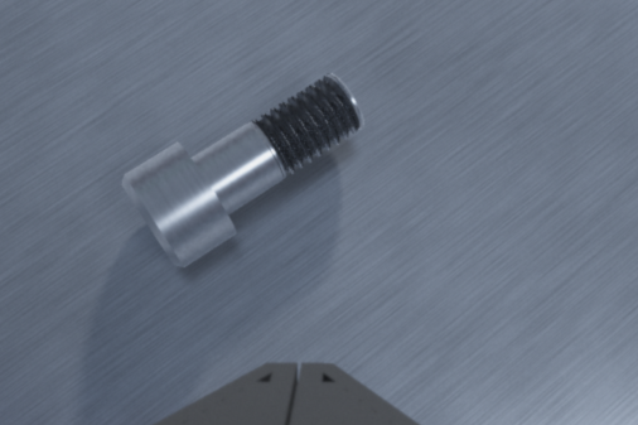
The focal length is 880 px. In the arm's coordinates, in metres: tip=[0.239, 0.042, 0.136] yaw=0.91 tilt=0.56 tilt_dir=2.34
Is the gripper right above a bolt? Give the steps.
Bolt: at (236, 169)
Where the gripper would land: (294, 411)
Offset right in the picture ≈ -0.018 m
Offset up in the picture ≈ 0.064 m
Picture right, in the arm's axes = (cos(yaw), sin(yaw)) = (cos(0.91), sin(0.91)) = (0.614, 0.790)
Picture up, in the arm's axes = (-sin(yaw), cos(yaw)) = (-0.790, 0.614)
Move = offset right × picture right + offset up × picture up = -0.018 × (0.614, 0.790) + 0.064 × (-0.790, 0.614) = (-0.062, 0.025) m
Target = tip + move = (0.239, 0.042) + (-0.062, 0.025) = (0.177, 0.067) m
Distance to move = √((-0.062)² + 0.025²) = 0.067 m
Lined up (within 0.02 m)? 0.067 ≥ 0.02, so no
